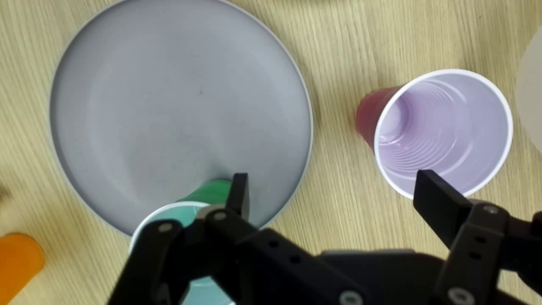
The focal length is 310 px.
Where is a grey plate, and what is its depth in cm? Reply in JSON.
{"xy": [179, 109], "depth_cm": 31.8}
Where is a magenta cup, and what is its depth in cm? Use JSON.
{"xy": [433, 122], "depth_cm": 27.6}
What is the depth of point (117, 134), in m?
0.33
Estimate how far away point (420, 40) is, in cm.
30.3
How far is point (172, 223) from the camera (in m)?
0.11
